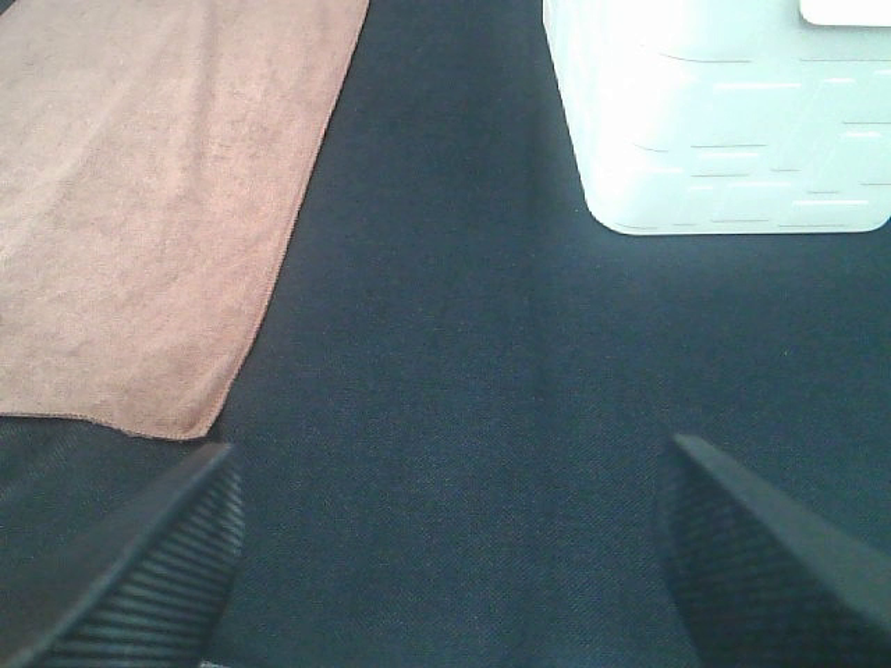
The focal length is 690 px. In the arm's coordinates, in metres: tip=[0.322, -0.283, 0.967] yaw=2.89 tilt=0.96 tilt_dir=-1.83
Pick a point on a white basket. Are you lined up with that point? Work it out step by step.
White basket: pixel (726, 117)
Going straight down, the gripper lands at: (429, 666)
Gap right in the picture ≈ 0.161 m
Gap up in the picture ≈ 0.260 m
Picture right, in the arm's axes = (cos(yaw), sin(yaw)) = (cos(2.89), sin(2.89)) = (-0.969, 0.249)
Picture up, in the arm's axes = (-sin(yaw), cos(yaw)) = (-0.249, -0.969)
Move = gap right * picture right + gap up * picture up = 0.161 * (-0.969, 0.249) + 0.260 * (-0.249, -0.969) = (-0.221, -0.212) m
Goal = tip + move = (0.322, -0.283) + (-0.221, -0.212) = (0.101, -0.495) m
Length of the move = sqrt((-0.221)^2 + (-0.212)^2) = 0.306 m
Lined up (within 0.02 m)? 0.306 >= 0.02, so no
